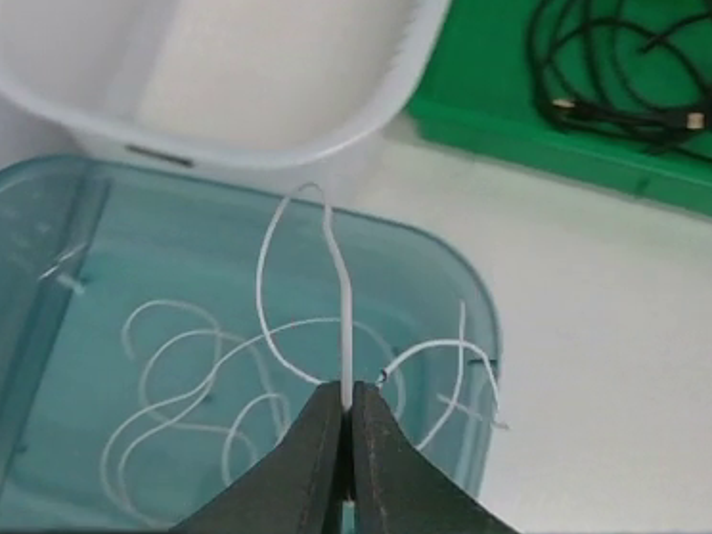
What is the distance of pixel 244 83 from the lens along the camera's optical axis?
61.5 centimetres

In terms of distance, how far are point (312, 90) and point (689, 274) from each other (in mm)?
320

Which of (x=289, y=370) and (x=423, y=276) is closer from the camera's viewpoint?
(x=423, y=276)

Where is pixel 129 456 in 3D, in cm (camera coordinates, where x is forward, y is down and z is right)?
(51.1, 13.1, -15.7)

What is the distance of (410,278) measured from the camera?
50.6 cm

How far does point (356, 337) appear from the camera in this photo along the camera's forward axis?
534mm

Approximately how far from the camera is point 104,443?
51.5 cm

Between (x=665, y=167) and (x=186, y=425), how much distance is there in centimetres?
37.2

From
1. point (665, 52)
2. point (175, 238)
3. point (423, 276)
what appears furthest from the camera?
point (665, 52)

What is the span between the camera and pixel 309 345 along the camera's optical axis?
1.752ft

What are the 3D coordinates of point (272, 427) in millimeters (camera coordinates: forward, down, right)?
(514, 111, -57)

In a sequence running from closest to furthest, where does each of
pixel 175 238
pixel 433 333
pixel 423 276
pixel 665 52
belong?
pixel 423 276, pixel 433 333, pixel 175 238, pixel 665 52

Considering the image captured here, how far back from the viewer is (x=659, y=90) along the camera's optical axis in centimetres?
59.6

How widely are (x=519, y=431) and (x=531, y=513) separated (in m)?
0.055

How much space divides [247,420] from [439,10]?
0.962 ft

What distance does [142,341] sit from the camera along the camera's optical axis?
0.540 m

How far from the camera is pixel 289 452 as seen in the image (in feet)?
0.336

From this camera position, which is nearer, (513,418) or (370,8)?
(513,418)

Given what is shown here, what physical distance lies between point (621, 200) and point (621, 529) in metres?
0.240

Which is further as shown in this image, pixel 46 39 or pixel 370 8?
pixel 370 8

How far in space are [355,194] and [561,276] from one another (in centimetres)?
16.5

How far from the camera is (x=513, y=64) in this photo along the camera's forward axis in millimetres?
613

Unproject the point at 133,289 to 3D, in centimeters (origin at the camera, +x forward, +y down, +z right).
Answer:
(55.4, 1.7, -16.5)
